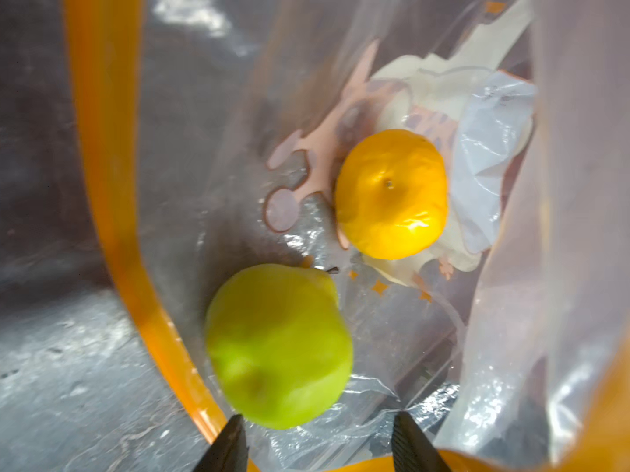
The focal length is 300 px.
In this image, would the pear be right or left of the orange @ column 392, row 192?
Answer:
left
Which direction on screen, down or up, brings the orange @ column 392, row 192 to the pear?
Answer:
down
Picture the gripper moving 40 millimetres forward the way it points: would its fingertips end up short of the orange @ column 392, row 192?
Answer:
yes
